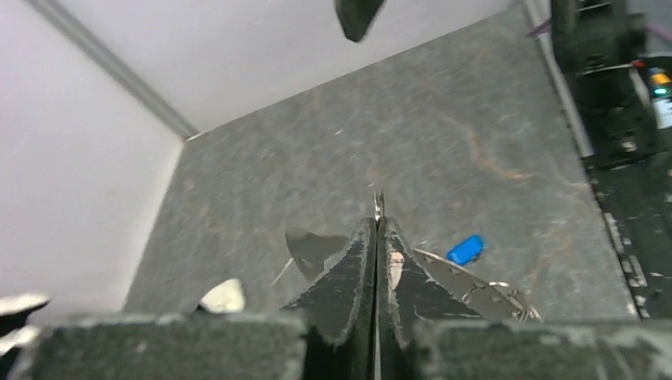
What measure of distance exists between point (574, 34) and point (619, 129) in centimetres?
12.4

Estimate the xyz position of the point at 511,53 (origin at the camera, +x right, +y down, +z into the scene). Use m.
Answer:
(0.257, -0.201, 0.658)

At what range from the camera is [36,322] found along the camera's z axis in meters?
0.686

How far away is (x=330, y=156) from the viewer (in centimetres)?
73.4

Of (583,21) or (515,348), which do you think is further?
(583,21)

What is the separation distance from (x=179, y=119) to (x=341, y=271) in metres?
0.981

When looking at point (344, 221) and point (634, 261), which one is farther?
point (344, 221)

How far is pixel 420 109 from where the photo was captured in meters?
0.688

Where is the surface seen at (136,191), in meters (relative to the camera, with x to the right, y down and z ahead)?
(-0.364, 0.001, 0.899)

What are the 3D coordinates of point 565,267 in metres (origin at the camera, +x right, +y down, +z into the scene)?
(0.225, 0.077, 0.443)

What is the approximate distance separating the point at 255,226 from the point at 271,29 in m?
0.356

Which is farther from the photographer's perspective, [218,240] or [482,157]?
[218,240]

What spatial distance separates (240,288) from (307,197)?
15.7 centimetres

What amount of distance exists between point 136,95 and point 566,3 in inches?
37.90

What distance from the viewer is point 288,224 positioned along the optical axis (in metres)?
0.690

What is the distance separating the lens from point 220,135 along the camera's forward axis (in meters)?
0.949

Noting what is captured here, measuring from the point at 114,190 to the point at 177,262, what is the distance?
19.9 centimetres

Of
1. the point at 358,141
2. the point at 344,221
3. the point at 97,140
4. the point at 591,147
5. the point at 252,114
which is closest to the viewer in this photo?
the point at 591,147

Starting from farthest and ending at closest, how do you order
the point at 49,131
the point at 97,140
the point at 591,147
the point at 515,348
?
1. the point at 97,140
2. the point at 49,131
3. the point at 591,147
4. the point at 515,348

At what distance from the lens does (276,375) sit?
0.107 feet

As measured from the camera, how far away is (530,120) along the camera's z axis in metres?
0.568

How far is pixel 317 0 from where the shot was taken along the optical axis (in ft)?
2.560

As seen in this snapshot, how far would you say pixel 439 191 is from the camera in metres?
0.580
